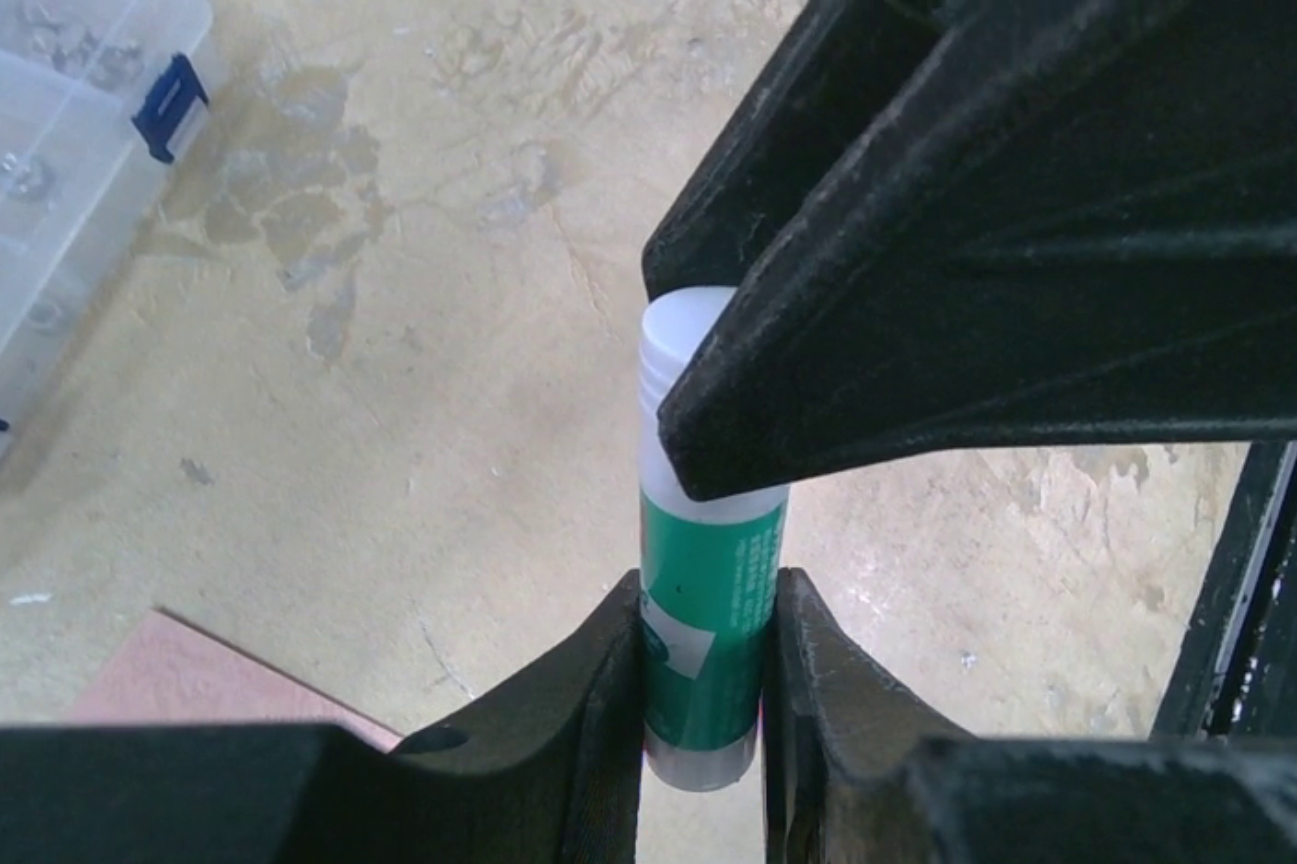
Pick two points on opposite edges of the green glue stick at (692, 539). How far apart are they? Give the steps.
True size ≈ 1.9 cm
Endpoints: (642, 540), (780, 538)
Apparent size = √((780 − 642)² + (540 − 538)²) = 138 px
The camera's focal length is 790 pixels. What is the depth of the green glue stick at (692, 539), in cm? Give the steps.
Distance = focal length × true size ÷ apparent size = 790 × 1.9 ÷ 138 = 10.9 cm
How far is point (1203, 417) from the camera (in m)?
0.08
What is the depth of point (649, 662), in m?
0.12
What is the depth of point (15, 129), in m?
0.22
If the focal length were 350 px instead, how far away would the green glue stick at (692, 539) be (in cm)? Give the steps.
Distance = focal length × true size ÷ apparent size = 350 × 1.9 ÷ 138 = 4.8 cm
